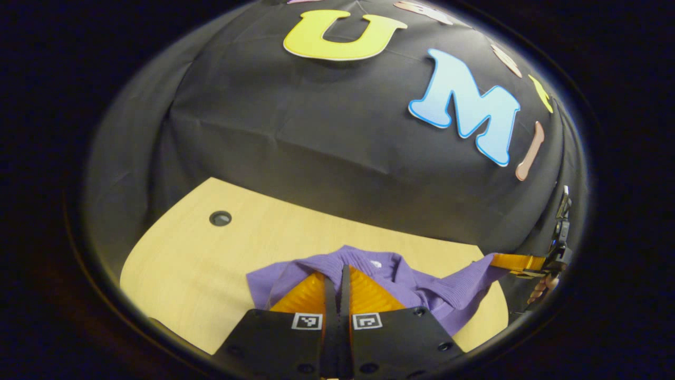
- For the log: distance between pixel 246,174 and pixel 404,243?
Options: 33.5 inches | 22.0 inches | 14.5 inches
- 22.0 inches
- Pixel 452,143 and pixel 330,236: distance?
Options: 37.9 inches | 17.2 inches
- 17.2 inches
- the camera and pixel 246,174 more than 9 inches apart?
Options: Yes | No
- Yes
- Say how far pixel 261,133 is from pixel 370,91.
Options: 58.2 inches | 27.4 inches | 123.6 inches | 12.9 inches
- 12.9 inches
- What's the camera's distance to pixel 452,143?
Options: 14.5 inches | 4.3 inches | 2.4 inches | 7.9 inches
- 14.5 inches
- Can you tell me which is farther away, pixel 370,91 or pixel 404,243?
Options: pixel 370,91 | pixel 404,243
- pixel 404,243
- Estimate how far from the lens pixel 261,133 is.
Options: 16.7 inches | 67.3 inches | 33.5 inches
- 16.7 inches
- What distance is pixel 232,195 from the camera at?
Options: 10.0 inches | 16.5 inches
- 16.5 inches
